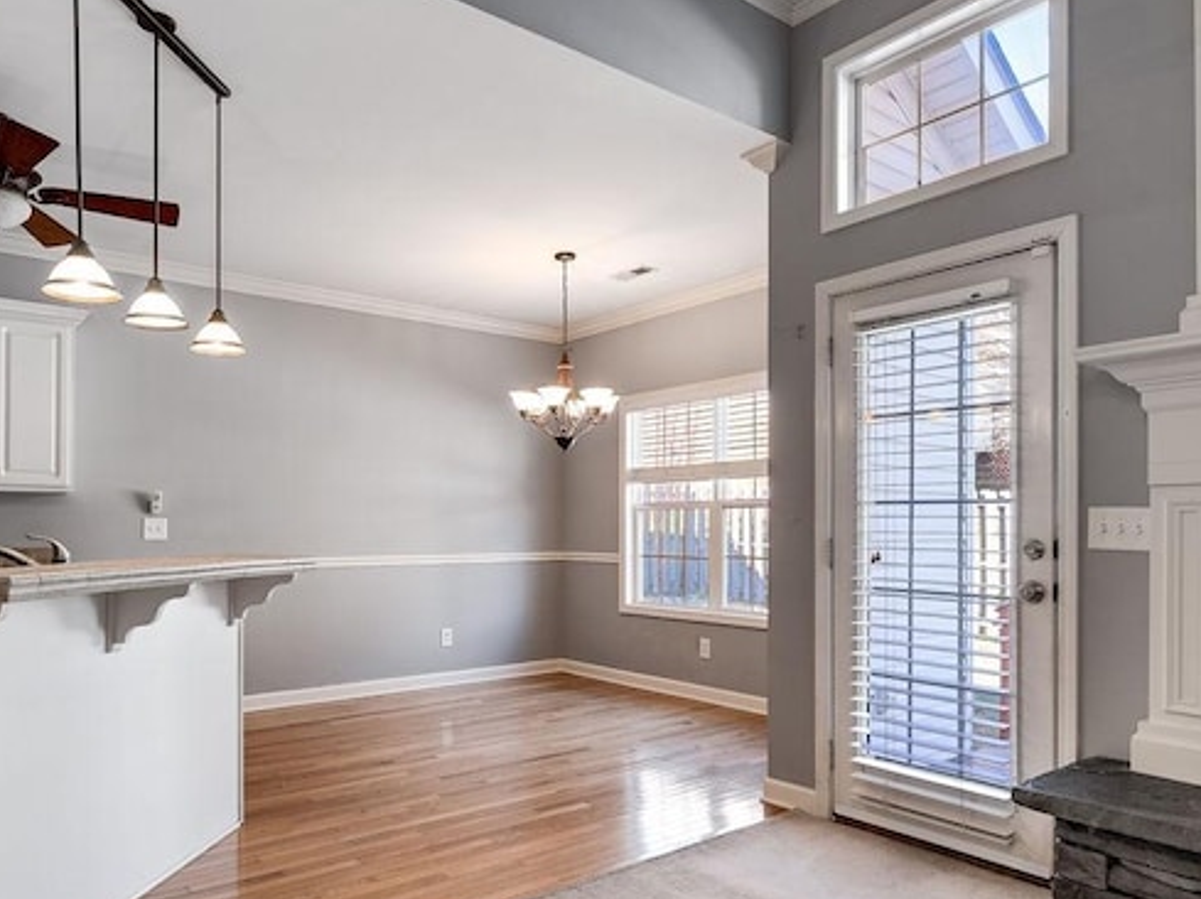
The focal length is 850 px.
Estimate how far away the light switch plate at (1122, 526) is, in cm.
258.2
